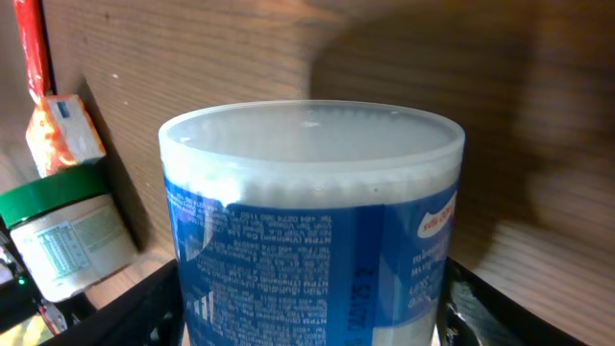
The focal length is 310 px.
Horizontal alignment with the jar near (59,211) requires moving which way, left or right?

The jar near (59,211)? left.

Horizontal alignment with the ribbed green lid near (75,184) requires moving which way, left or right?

The ribbed green lid near (75,184)? left.

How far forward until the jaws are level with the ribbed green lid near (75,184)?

5.1 inches or so.

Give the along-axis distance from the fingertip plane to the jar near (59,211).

Roughly 4.4 inches ahead of the tips.

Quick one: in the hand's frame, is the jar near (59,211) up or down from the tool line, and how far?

For the arm to point straight at the jar near (59,211), its up/down shift in the gripper frame is 1.7 inches down.

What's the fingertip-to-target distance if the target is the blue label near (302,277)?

I'd put it at 1.4 inches.

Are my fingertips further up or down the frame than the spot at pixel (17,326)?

The fingertips are further up in the frame.

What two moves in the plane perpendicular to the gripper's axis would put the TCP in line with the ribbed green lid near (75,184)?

Move 6.7 inches to the left and 1.2 inches down.

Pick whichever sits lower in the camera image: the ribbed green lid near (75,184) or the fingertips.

The fingertips are lower in the camera image.

